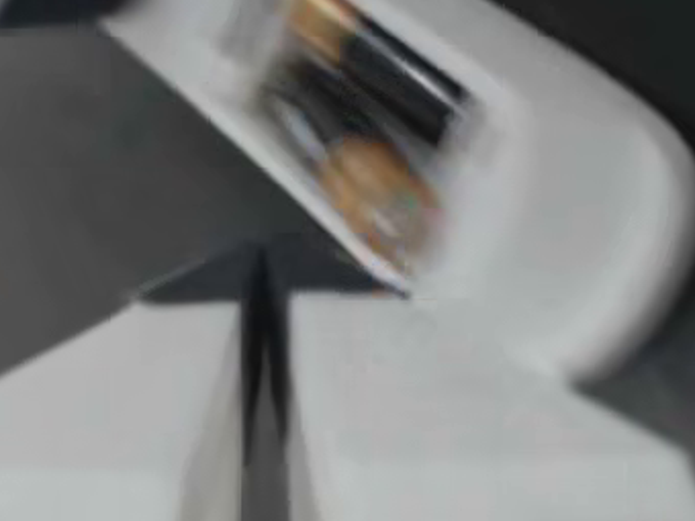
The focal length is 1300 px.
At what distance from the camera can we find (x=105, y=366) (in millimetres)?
85

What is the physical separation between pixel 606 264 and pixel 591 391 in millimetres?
27

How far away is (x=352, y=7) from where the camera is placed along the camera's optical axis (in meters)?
0.229

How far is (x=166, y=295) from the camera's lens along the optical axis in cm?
10.3

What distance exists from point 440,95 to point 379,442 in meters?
0.147

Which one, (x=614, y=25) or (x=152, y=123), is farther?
(x=152, y=123)

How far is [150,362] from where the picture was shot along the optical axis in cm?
8.5

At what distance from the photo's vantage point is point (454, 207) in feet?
0.691

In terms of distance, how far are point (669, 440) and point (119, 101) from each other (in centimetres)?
16.2

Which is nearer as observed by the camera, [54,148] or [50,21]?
[50,21]

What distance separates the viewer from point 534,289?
0.681 ft

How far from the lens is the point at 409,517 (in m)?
0.065

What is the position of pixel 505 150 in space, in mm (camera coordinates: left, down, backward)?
(-24, -17, -203)

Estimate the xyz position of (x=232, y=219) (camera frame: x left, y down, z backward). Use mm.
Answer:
(25, -9, -284)

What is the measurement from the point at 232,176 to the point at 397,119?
0.229 ft

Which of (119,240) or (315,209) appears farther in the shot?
(119,240)

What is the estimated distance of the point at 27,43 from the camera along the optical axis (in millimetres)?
341

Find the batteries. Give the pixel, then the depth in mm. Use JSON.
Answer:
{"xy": [364, 113], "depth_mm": 229}
